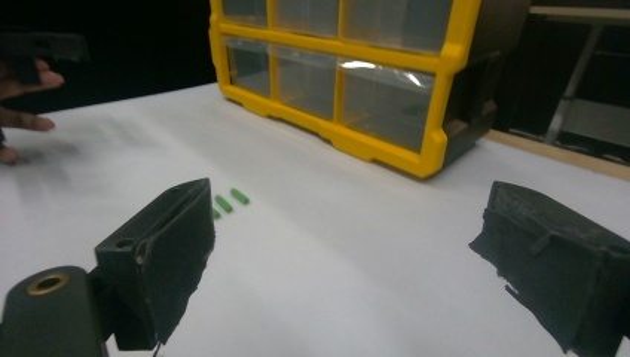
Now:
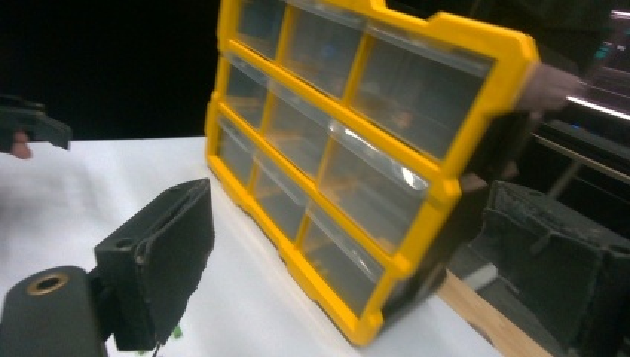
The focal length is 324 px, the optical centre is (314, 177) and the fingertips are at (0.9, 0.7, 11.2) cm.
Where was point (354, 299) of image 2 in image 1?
[410, 141]
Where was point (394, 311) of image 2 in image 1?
[455, 132]
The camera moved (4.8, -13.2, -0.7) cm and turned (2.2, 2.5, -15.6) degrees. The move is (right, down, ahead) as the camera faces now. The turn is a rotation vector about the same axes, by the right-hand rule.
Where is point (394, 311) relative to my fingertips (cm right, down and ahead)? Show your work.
Match in image 1: (455, 132)
Lens distortion: small
Corrected for the turn = (455, 132) rotated by (-2.2, -2.5, 15.6) degrees = (443, 182)
Shift in y = 182 - 311 = -129 px
Pixels from centre = 182 - 177 = 5 px
Depth = (focal length × move down - pixels from centre × move ahead) / shift = (324 × (-13.2) - 5 × (-0.7)) / (-129) = (-4276.8 - (-3.5)) / (-129) = -4273.3 / (-129) = 33.1 cm
Right of the camera = (x - centre x) × depth / focal length = (394 - 314) × 33.1 / 324 = 8.2 cm
Down from the camera = (y - centre y) × depth / focal length = (311 - 177) × 33.1 / 324 = 13.7 cm
Offset = (right, down, depth) - fingertips = (8.2, 13.7, 33.1) - (0.9, 0.7, 11.2) = (7.3, 13.0, 21.9) cm
Would closing now pinch that exact spot? no
